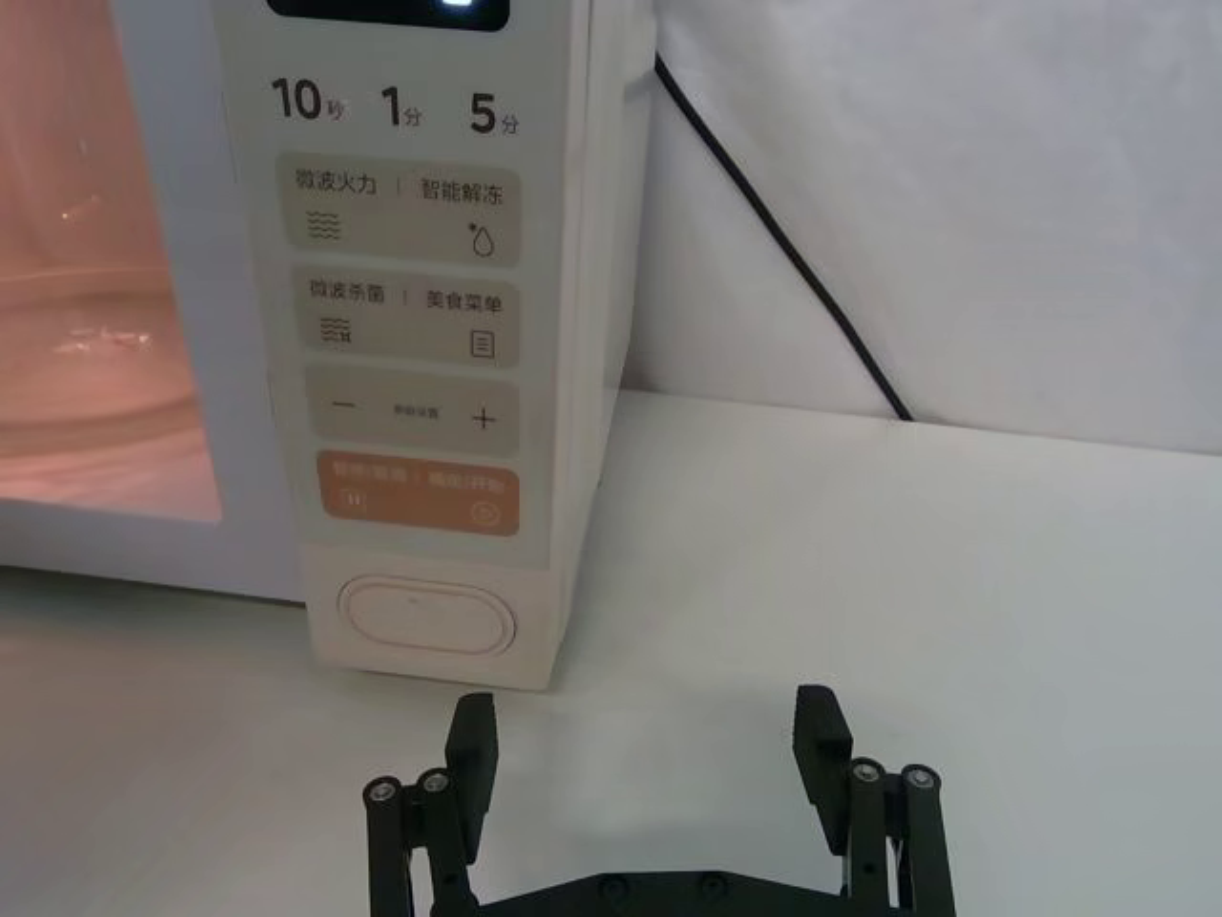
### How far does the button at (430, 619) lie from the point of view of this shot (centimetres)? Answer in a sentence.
From the viewpoint of this photo, the button at (430, 619) is 24.0cm away.

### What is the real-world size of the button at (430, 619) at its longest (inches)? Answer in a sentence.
Based on the photo, the length of the button at (430, 619) is estimated at 2.2in.

